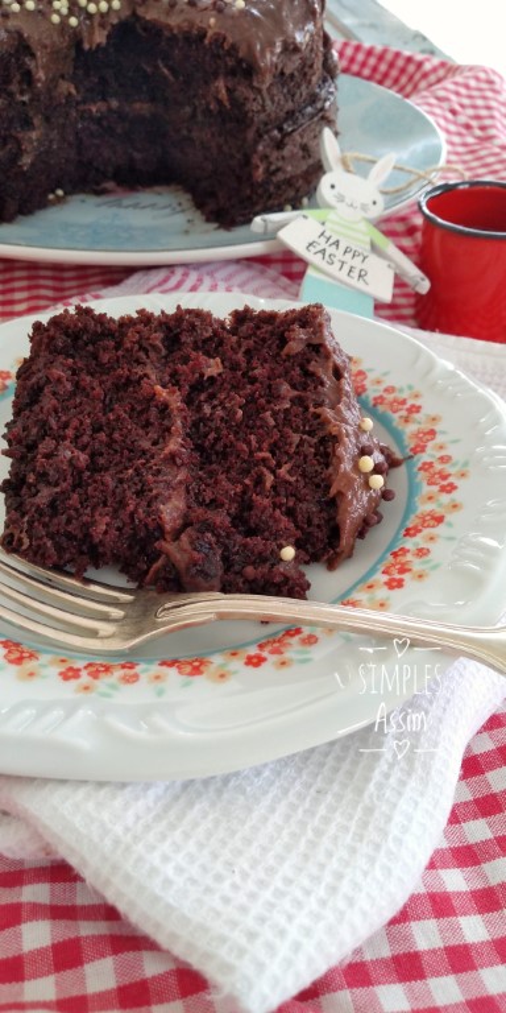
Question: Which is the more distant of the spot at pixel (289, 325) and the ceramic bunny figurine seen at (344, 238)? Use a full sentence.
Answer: Checking the spot at pixel (289, 325) against the ceramic bunny figurine seen at (344, 238), the farther from the camera turns out to be the ceramic bunny figurine seen at (344, 238).

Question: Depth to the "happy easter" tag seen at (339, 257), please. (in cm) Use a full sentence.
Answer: The distance from the camera to the "happy easter" tag seen at (339, 257) is 61.9 centimeters.

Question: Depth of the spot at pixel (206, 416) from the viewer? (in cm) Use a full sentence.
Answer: The distance from the camera to the spot at pixel (206, 416) is 49.5 centimeters.

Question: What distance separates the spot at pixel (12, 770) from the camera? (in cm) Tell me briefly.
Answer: The spot at pixel (12, 770) sits 41.3 centimeters from the camera.

